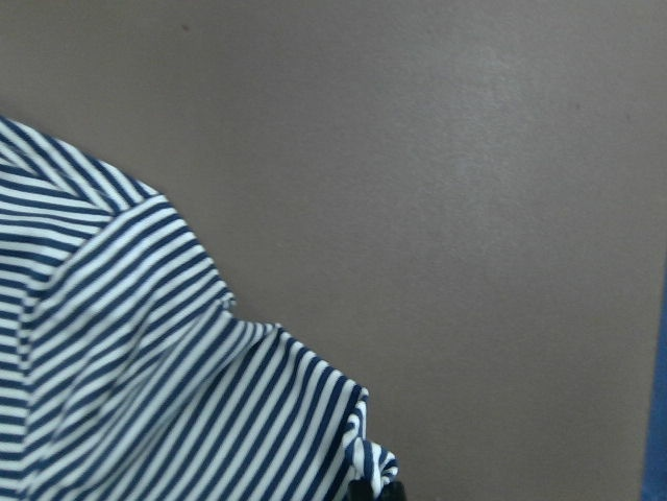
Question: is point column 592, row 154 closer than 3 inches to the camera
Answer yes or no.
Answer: no

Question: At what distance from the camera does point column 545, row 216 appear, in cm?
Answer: About 19.2 centimetres from the camera.

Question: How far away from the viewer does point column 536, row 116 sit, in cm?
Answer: It's 20.1 centimetres away.

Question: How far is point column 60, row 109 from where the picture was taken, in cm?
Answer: Point column 60, row 109 sits about 20.2 centimetres away.

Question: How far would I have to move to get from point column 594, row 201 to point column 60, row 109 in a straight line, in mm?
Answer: My estimate is 223 millimetres.

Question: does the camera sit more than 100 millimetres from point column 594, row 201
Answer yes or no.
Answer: yes

